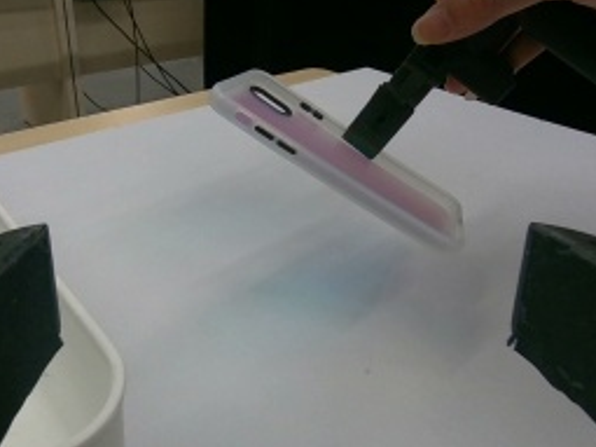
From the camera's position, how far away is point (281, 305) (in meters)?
0.297

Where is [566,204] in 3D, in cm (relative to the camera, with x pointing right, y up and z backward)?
(22.0, 1.6, -44.3)

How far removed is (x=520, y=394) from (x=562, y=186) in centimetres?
27.1

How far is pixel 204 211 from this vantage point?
14.84 inches

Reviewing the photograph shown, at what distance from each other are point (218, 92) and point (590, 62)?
179 millimetres

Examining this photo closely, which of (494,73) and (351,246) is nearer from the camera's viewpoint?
(494,73)

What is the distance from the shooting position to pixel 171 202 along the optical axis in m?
0.383

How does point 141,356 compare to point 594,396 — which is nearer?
point 594,396

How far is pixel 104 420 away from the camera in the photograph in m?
0.113

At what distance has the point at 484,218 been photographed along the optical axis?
413 mm

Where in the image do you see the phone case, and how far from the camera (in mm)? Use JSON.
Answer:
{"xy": [340, 162], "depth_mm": 259}

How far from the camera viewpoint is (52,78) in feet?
5.506

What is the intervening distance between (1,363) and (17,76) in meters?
1.854

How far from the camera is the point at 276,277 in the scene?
0.319 meters

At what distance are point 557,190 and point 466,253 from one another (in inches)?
6.00

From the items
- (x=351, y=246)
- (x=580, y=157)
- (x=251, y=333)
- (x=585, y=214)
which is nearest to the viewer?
(x=251, y=333)

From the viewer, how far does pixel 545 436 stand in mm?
243

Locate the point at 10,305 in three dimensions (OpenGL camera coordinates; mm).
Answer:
(-43, -12, -72)
